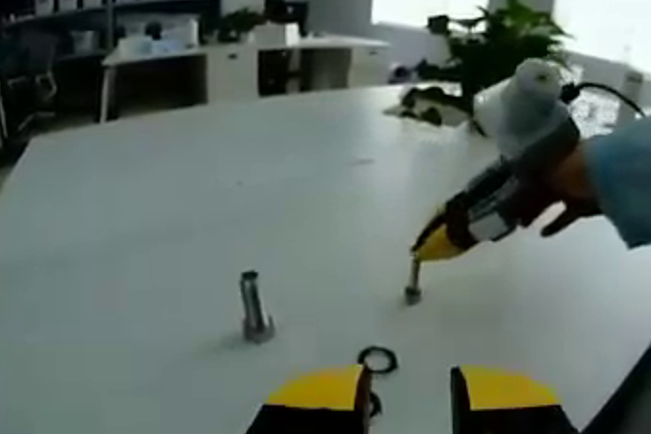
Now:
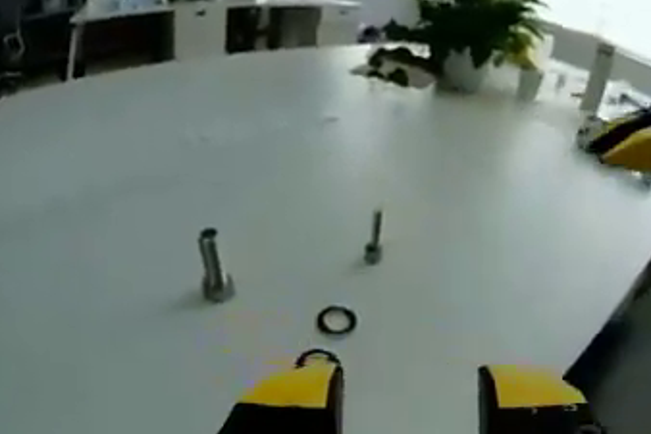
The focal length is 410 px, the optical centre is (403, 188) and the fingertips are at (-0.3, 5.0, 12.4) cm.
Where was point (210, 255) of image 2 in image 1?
[251, 297]
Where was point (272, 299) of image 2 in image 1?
[313, 340]
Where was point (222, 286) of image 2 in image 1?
[263, 327]
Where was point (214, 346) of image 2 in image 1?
[253, 384]
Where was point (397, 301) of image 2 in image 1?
[438, 342]
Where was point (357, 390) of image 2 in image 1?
[397, 428]
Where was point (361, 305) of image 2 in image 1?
[401, 347]
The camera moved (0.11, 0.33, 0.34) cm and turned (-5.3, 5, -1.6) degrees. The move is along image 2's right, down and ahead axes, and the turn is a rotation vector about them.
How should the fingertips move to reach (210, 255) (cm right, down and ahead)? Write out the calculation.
Match in image 1: (251, 297)
Lens distortion: too large to triangulate
Estimated depth ~ 30.9 cm
Right of the camera ~ -16.0 cm
Down from the camera ~ 5.6 cm
From the fingertips = (right, down, depth) - fingertips = (-16.0, 5.6, 30.9) - (-0.3, 5.0, 12.4) = (-15.7, 0.6, 18.5) cm
Would closing now pinch that exact spot? no
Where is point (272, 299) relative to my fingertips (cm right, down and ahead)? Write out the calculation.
Match in image 1: (313, 340)
Lens distortion: small
Without the rotation = (313, 340) rotated by (5.3, -5, 1.6) degrees = (274, 298)
Disparity in x = 274 - 272 = 2 px, too small to triangulate
Estimated depth ~ 34.5 cm
Right of the camera ~ -11.8 cm
Down from the camera ~ 10.0 cm
From the fingertips = (right, down, depth) - fingertips = (-11.8, 10.0, 34.5) - (-0.3, 5.0, 12.4) = (-11.5, 5.0, 22.1) cm
Would closing now pinch that exact spot? no
